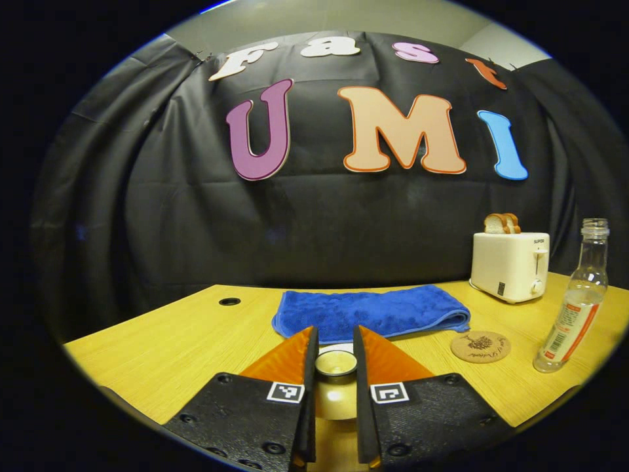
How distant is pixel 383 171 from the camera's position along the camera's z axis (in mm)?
482

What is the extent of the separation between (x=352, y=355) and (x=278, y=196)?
48.8 cm

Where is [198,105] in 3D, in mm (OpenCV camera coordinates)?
(-455, -555, 550)

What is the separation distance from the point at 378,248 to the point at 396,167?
240 mm

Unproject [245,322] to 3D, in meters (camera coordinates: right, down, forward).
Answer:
(-0.128, 0.175, 0.333)

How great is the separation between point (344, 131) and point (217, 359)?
60.4 centimetres

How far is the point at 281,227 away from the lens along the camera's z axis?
0.544 meters

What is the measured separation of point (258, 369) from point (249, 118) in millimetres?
648

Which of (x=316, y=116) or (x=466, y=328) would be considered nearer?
(x=466, y=328)

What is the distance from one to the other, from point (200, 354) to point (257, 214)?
42.1 cm

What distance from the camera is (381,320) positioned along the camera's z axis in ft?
0.899

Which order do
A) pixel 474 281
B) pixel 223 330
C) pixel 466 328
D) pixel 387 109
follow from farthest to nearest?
pixel 387 109 → pixel 474 281 → pixel 223 330 → pixel 466 328

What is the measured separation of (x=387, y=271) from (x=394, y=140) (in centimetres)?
39.1

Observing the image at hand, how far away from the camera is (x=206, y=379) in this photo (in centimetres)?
15.6

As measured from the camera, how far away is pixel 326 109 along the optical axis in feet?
1.613

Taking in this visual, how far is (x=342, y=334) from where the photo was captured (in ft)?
0.849

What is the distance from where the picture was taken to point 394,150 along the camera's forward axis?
18.32 inches

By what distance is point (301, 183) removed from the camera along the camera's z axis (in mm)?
521

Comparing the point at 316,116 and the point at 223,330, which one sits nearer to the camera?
the point at 223,330

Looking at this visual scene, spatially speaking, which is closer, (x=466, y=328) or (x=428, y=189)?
(x=466, y=328)

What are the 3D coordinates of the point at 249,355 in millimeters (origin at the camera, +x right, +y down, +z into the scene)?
(-91, 176, 224)

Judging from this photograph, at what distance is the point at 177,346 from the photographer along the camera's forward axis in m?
0.214

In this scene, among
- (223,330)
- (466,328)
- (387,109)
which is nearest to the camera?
(466,328)
